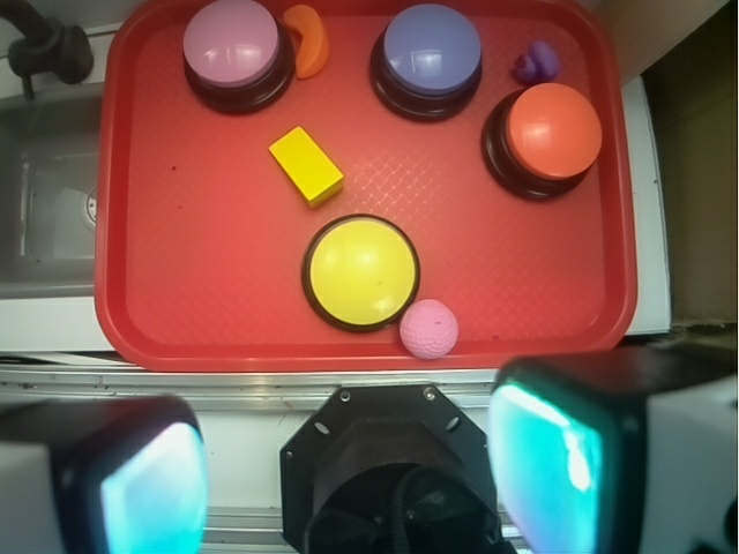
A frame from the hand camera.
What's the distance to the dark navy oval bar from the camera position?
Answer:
not in frame
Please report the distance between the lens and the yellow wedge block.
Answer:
11 inches
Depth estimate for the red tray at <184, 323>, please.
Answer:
11 inches
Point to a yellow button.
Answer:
<361, 271>
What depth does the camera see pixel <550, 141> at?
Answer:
10 inches
